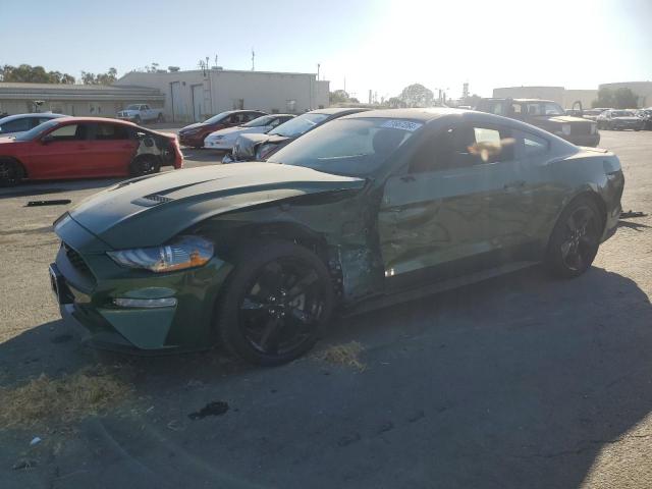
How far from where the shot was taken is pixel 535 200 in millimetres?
4859

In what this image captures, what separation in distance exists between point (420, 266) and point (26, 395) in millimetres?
2680

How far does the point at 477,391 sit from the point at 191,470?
5.59ft

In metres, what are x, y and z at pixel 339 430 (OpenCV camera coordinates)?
(0.07, 0.97, 2.95)

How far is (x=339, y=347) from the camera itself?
12.5ft

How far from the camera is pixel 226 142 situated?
17.7 metres

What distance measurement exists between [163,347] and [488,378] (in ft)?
6.50

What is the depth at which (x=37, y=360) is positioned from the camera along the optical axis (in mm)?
3658

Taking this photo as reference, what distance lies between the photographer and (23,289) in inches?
196

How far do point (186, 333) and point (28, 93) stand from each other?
2086 inches

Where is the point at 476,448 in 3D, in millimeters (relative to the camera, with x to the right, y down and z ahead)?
(749, 1018, 2801)

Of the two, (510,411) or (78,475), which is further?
(510,411)

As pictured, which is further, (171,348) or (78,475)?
(171,348)

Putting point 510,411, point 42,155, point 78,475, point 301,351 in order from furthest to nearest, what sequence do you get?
point 42,155
point 301,351
point 510,411
point 78,475

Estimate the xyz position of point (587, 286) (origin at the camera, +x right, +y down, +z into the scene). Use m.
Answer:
(2.41, 0.39, 5.19)

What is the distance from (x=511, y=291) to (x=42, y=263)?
465 centimetres

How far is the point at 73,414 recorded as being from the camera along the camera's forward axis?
3.03 meters

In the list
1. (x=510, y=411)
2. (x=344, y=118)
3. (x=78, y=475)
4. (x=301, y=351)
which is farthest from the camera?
(x=344, y=118)

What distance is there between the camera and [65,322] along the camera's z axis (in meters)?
3.47

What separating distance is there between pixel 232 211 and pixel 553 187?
3.08 metres

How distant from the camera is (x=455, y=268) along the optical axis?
4441 mm

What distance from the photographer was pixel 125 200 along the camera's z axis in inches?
146

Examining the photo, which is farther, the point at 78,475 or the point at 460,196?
the point at 460,196
